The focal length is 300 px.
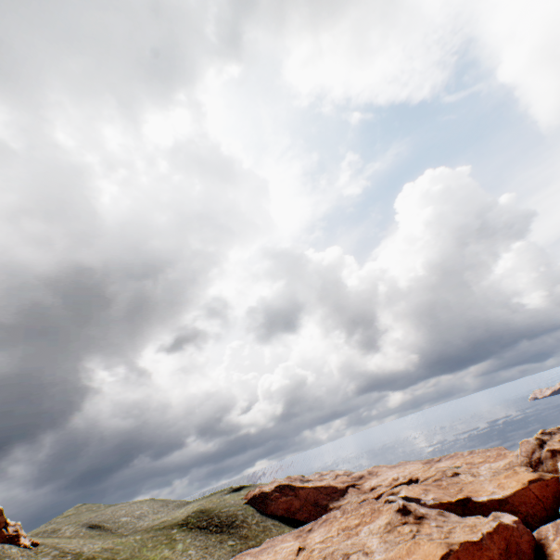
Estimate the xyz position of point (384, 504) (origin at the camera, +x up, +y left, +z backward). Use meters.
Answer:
(-43.23, -19.74, -55.63)

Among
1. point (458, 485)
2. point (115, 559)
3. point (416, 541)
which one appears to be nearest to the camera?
point (416, 541)

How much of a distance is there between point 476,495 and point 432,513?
35.1ft

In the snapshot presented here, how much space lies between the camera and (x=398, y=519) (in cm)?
4779

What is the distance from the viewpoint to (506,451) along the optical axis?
78436 millimetres

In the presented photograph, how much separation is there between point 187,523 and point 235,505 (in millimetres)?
12101

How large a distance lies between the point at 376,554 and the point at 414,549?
5951 mm

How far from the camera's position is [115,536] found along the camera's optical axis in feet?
225

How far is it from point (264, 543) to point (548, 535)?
4465 centimetres

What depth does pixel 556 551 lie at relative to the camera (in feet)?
122

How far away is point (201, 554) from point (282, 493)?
2455 cm

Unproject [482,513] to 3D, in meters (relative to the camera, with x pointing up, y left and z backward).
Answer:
(-40.51, -34.74, -50.58)

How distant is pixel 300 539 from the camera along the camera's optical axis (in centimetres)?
5361

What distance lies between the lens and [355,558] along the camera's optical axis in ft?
128

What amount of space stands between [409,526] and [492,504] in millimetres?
16403

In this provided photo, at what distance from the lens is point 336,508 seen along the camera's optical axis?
68635 millimetres

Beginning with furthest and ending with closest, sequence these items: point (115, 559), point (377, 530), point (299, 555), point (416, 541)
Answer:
point (115, 559) > point (377, 530) > point (299, 555) > point (416, 541)

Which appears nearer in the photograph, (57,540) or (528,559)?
(528,559)

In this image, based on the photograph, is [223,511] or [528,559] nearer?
[528,559]

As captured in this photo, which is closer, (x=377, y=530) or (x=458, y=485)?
(x=377, y=530)

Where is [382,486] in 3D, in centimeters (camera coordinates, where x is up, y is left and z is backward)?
(-5053, -2467, -7093)

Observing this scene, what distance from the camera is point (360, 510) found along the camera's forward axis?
56.7 m

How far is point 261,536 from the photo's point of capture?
58.8 metres
